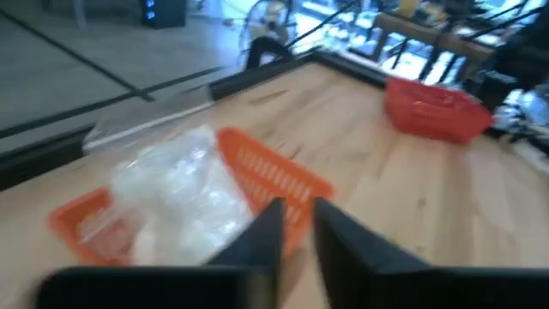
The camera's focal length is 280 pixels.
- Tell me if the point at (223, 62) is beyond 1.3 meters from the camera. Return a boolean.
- true
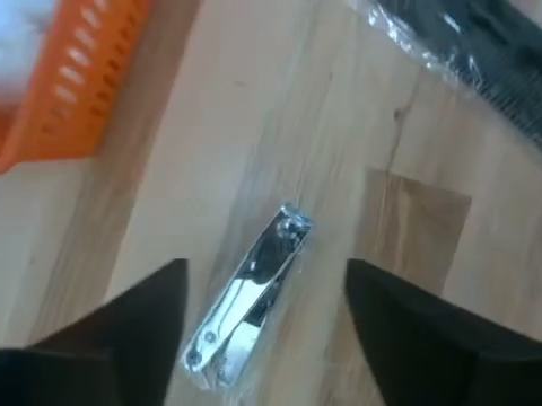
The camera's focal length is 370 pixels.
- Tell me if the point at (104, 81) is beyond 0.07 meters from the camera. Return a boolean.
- true
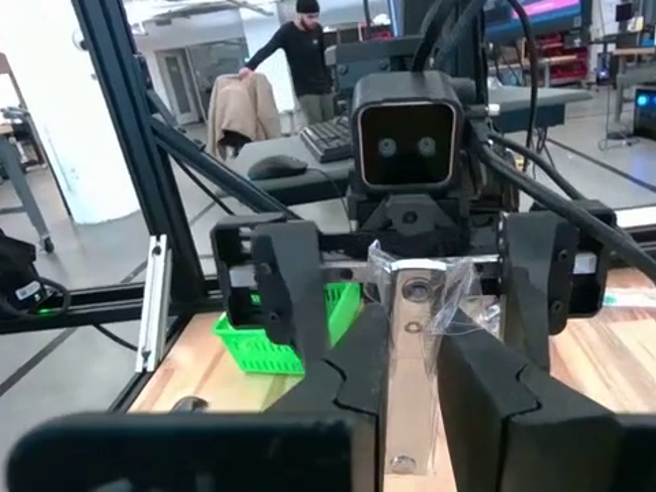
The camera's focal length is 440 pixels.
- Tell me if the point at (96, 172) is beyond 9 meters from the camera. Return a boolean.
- false
